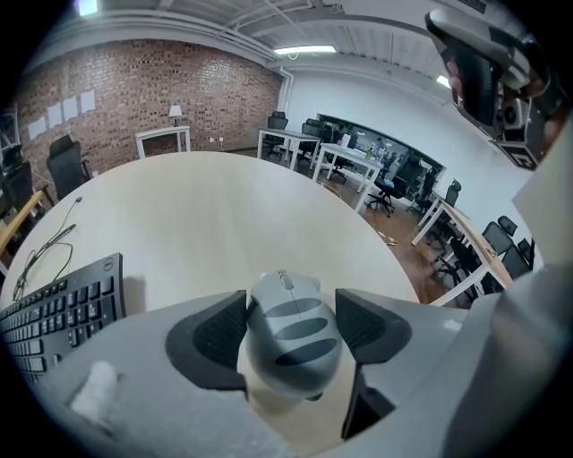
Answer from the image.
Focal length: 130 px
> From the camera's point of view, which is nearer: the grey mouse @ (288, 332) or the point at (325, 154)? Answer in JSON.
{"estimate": "grey mouse @ (288, 332)"}
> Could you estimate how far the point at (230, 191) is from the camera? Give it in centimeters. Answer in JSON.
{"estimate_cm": 25.6}
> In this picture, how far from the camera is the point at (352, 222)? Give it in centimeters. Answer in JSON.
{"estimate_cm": 25.4}
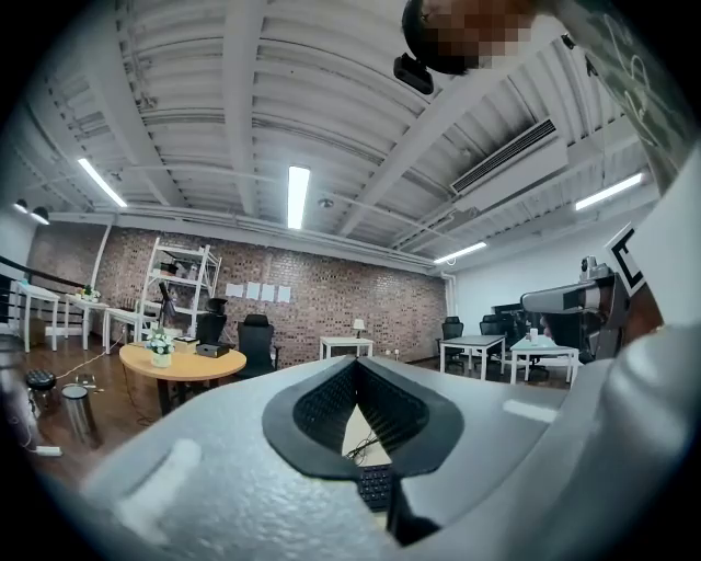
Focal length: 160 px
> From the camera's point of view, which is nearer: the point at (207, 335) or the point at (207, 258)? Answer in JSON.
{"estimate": "point at (207, 335)"}
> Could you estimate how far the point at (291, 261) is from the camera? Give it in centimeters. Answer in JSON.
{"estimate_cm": 299.4}
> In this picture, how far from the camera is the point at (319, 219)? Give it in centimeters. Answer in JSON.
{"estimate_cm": 302.2}
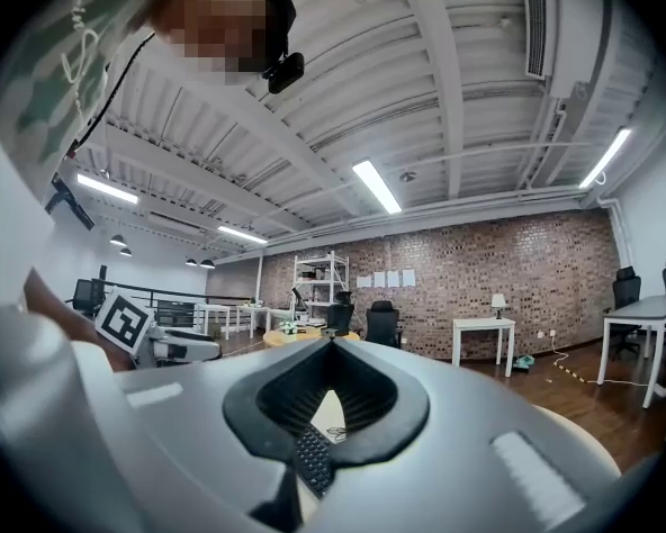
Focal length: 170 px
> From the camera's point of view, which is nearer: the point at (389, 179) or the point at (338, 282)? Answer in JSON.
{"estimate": "point at (389, 179)"}
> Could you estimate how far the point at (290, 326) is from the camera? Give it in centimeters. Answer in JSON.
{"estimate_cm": 138.3}
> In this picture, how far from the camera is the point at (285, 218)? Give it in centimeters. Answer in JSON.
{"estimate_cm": 349.6}
